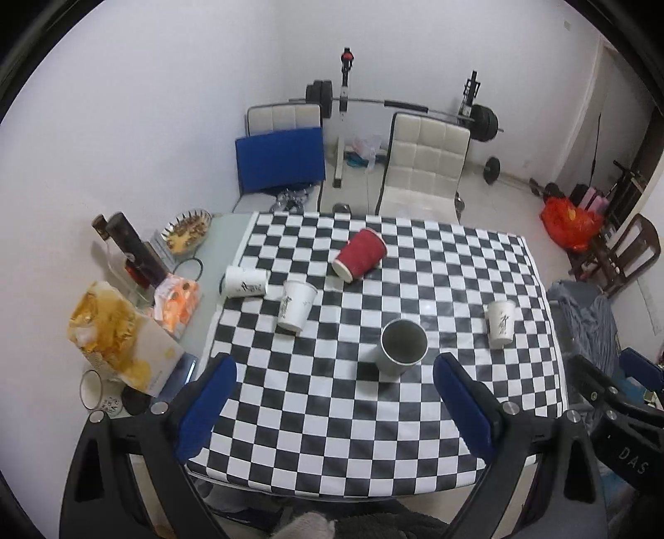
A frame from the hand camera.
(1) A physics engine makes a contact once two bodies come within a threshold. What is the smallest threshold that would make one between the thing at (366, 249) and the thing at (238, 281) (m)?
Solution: 0.142m
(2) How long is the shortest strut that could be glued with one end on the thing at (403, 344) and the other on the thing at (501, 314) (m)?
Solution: 0.192m
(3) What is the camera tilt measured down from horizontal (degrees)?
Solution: 54°
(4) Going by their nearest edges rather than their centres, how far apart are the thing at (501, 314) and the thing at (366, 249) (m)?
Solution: 0.276m
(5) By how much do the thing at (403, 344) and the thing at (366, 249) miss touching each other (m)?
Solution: 0.146m
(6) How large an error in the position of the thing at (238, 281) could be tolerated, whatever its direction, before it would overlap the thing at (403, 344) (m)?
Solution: 0.256m
